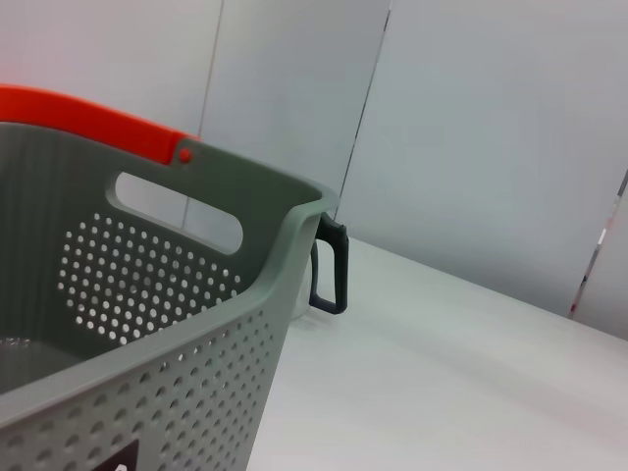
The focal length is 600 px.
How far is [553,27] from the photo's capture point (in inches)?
31.60

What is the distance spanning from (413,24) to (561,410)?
56.3 cm

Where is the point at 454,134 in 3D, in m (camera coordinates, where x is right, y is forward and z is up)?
(0.215, 0.877, 0.153)

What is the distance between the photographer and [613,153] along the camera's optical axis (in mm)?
809

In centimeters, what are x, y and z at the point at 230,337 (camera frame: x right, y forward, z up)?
(-3.4, 26.0, -4.2)

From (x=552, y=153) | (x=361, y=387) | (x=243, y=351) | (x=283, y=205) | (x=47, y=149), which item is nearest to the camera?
(x=243, y=351)

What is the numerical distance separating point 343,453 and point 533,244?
1.830ft

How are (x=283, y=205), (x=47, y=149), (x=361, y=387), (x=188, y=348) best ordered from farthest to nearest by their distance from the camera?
(x=361, y=387) → (x=47, y=149) → (x=283, y=205) → (x=188, y=348)

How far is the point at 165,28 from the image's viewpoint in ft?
1.70

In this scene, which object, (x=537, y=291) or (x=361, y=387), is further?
(x=537, y=291)

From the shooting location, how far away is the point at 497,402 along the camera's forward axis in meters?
0.55

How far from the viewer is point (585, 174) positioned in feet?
2.71

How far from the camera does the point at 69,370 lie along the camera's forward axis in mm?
178

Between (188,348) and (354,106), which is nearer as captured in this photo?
(188,348)

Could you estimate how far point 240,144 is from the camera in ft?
2.22

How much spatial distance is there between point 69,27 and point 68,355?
24.0cm

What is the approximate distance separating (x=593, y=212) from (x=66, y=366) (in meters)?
0.71

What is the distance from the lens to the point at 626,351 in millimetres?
762

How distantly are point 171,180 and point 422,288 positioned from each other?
48.3cm

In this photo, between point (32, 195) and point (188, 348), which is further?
point (32, 195)

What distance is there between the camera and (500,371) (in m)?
0.62

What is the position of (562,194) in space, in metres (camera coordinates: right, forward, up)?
(0.356, 0.843, 0.063)

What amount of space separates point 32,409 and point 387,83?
2.656 feet
